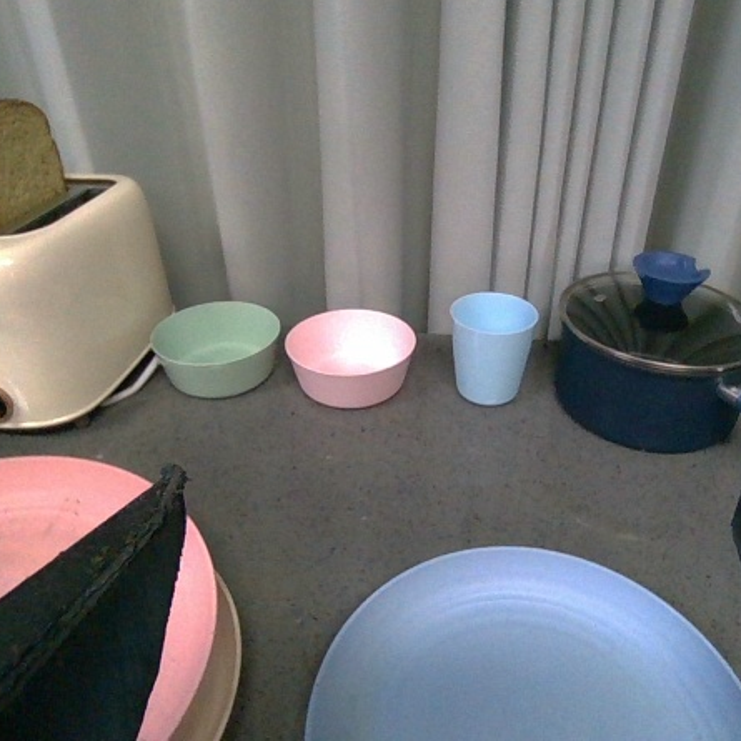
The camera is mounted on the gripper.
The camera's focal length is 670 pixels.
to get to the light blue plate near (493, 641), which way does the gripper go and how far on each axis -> Right 1.8 in, down 10.5 in and forward 6.7 in
